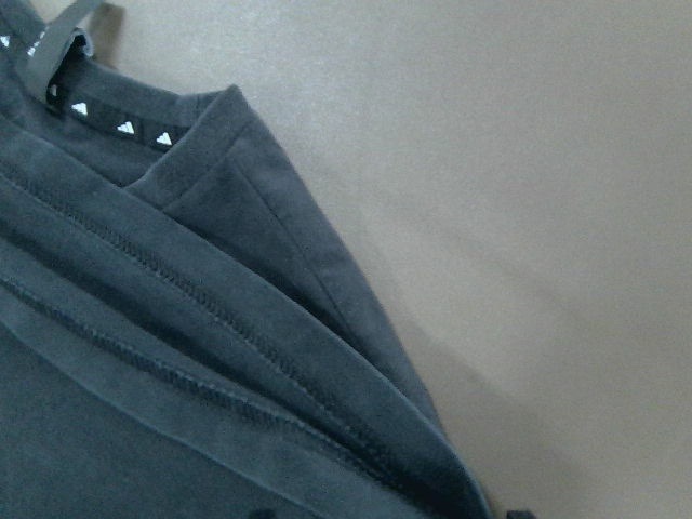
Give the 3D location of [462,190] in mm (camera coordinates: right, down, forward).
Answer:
(41, -24, 177)

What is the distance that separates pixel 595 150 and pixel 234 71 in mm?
138

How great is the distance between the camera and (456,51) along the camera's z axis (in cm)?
18.4

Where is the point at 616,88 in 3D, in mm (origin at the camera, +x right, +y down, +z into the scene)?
(93, -59, 173)

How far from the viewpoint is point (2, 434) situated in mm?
185

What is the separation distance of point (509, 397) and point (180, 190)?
0.138 meters

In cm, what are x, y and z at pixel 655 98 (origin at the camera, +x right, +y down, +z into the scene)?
(10.5, -5.4, 17.0)

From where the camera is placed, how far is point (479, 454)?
0.164 m

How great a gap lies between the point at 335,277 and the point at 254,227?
0.036m

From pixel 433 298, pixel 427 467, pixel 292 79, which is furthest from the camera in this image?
pixel 292 79

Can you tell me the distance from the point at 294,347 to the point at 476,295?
64 mm

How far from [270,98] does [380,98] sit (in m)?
0.043

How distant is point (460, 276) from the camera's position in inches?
6.81

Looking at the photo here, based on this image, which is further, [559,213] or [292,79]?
[292,79]

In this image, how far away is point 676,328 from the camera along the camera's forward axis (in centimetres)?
15.9

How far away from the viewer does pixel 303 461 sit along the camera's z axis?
0.160 metres

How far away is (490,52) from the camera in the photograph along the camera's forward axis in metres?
0.182

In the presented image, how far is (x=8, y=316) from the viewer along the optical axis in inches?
7.57

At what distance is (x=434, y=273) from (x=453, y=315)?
1.6cm

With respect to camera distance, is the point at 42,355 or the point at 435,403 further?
the point at 42,355

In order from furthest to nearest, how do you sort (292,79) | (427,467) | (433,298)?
(292,79), (433,298), (427,467)

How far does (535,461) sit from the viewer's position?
0.161m
